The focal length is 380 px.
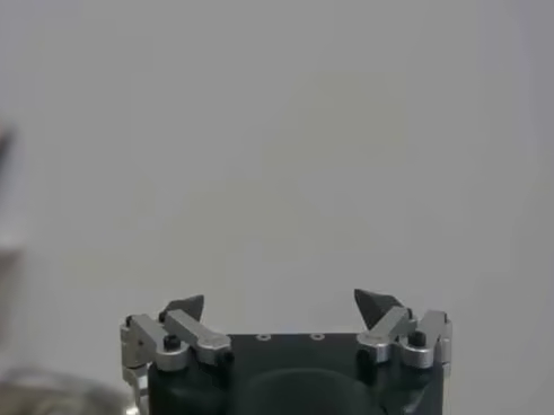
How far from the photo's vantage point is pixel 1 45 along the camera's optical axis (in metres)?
1.077

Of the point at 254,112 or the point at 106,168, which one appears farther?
the point at 106,168

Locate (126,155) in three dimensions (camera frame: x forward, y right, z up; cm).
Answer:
(77.4, -31.5, 11.0)

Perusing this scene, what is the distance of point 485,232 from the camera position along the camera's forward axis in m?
0.525

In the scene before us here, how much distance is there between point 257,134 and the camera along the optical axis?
656 mm

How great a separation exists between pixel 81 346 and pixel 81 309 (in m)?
0.070

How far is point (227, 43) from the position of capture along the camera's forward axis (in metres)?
0.746

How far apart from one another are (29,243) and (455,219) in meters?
0.868

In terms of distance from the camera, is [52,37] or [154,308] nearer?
[154,308]

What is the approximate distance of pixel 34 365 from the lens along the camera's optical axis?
2.357 ft

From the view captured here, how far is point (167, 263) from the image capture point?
66.3 cm

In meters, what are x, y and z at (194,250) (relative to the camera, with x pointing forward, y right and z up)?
(0.647, -0.144, -0.076)

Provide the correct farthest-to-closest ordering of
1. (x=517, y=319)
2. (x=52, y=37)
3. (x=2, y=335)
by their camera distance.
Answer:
(x=52, y=37) > (x=2, y=335) > (x=517, y=319)

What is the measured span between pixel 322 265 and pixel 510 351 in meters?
0.275

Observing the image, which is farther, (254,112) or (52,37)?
(52,37)

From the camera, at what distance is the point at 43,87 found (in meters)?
0.960

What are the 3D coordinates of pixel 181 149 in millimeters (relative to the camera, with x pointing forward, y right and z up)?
(717, -186, 112)

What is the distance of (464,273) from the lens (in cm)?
52.1

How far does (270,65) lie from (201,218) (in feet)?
0.999

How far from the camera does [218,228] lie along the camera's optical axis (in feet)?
2.099

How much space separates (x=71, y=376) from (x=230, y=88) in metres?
0.616

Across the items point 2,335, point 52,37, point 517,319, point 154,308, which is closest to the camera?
point 517,319

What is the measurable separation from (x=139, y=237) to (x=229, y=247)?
0.646 ft
